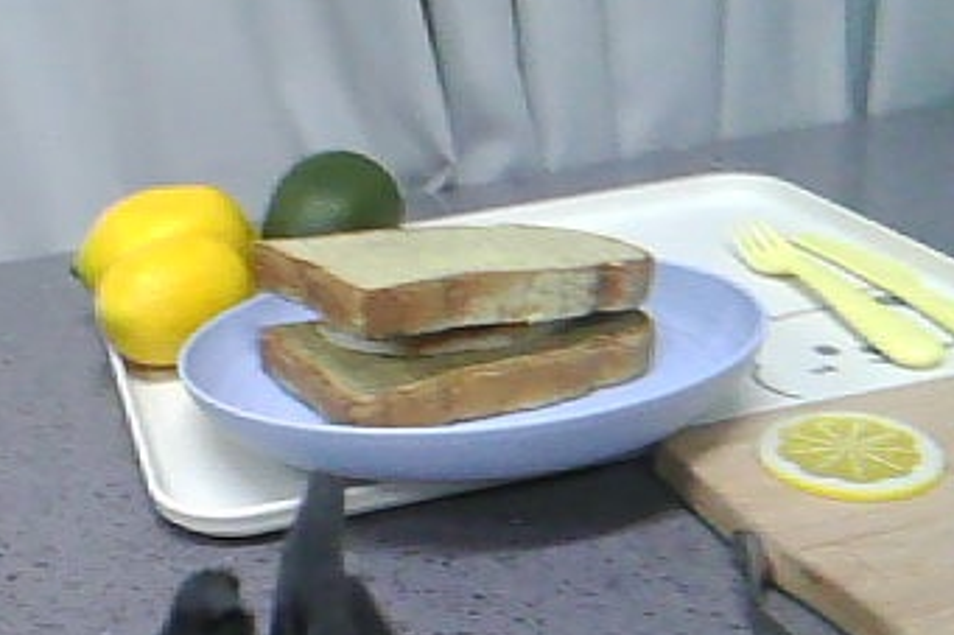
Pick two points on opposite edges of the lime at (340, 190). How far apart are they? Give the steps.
Real size ≈ 6.2 cm
Edges: (271, 199), (396, 184)
Size in pixels = sqrt((396 - 271)^2 + (199 - 184)^2) = 126 px
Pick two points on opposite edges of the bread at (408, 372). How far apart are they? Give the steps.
Real size ≈ 14.6 cm
Edges: (273, 377), (648, 364)
Size in pixels = sqrt((648 - 273)^2 + (377 - 364)^2) = 375 px
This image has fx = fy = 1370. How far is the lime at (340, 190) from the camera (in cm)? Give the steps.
Distance from the camera = focal length * real size / size in pixels = 1370 * 6.2 / 126 = 67.4 cm
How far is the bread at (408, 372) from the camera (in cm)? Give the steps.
Distance from the camera = focal length * real size / size in pixels = 1370 * 14.6 / 375 = 53.3 cm
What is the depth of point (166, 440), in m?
0.55
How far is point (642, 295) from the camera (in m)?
0.52
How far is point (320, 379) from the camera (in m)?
0.52
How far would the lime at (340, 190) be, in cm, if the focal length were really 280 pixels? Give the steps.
Distance from the camera = focal length * real size / size in pixels = 280 * 6.2 / 126 = 13.8 cm
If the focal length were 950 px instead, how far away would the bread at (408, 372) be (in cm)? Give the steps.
Distance from the camera = focal length * real size / size in pixels = 950 * 14.6 / 375 = 37.0 cm
